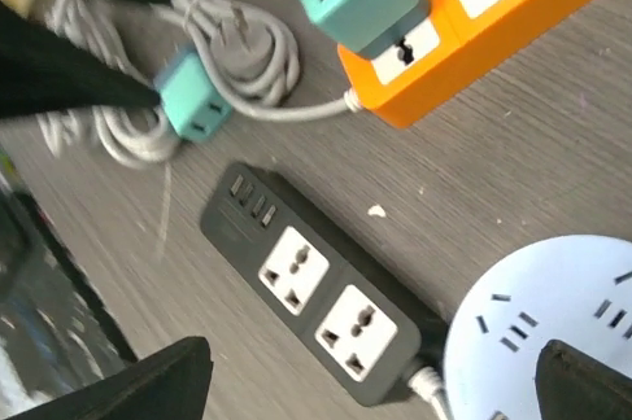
**Suppose a hand passes sideways just in front of the lens, blocking the teal plug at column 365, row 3 earlier than the orange power strip. From which side, left or right, did it enter?
(a) left
(b) right**
a

**If every pixel's x is replaced by image width minus x, does the teal plug then sit to the left or right of the orange power strip?
(a) left
(b) right**
b

